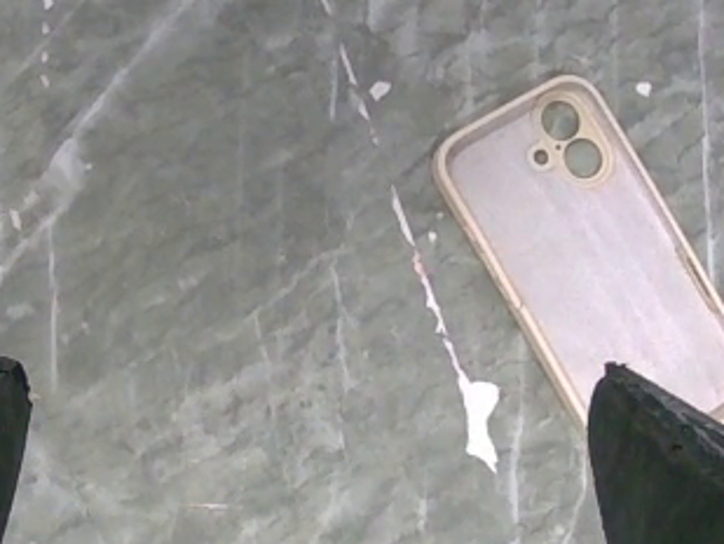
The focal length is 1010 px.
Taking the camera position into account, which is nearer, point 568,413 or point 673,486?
point 673,486

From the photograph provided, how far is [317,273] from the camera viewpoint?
0.380m

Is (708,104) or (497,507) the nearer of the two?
(497,507)

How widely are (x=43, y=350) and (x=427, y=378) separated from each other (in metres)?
0.141

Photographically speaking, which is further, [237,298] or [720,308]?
[720,308]

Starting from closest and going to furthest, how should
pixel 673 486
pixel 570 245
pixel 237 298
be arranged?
pixel 673 486 < pixel 237 298 < pixel 570 245

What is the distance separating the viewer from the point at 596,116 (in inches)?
16.19

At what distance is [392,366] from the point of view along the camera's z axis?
382 millimetres

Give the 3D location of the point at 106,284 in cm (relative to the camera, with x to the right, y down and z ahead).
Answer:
(-9.2, 0.5, 36.3)

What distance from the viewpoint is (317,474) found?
37.1cm

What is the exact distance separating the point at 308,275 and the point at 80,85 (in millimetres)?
109

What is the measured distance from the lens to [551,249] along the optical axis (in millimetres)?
401

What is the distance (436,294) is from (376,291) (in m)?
0.024

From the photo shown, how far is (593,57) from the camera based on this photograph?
1.363 feet

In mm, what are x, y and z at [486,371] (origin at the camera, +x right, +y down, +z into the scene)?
(48, 38, 390)

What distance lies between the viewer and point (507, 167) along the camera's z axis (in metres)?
0.401

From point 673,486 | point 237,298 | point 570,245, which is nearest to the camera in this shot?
point 673,486

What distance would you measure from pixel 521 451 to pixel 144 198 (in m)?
0.171

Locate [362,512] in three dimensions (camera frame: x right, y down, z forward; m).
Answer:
(0.000, 0.088, 0.373)

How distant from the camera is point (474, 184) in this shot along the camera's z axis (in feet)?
1.302

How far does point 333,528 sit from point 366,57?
0.588 ft

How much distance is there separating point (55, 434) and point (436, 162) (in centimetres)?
17.1

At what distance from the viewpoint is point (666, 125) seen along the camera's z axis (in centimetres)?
41.9
